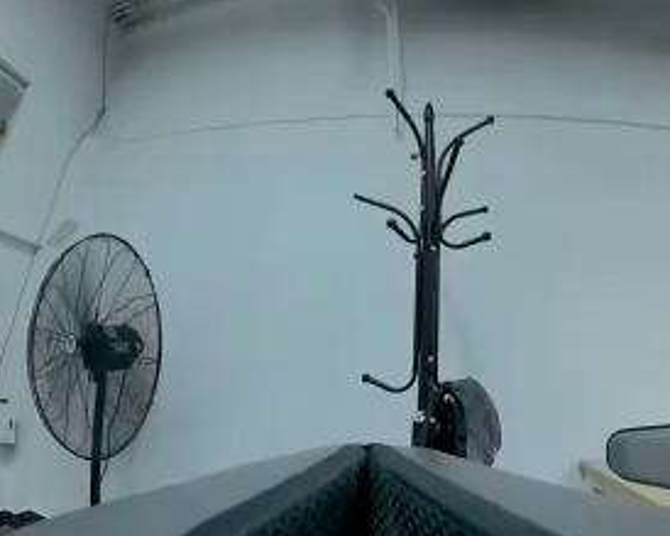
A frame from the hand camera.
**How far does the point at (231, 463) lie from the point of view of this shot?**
1383 millimetres

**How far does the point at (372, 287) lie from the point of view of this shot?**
1450 millimetres

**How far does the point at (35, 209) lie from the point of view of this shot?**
1689 millimetres

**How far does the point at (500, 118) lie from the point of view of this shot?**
1522 millimetres

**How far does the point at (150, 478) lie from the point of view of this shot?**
1429 millimetres

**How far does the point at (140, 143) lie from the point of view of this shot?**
1903 millimetres

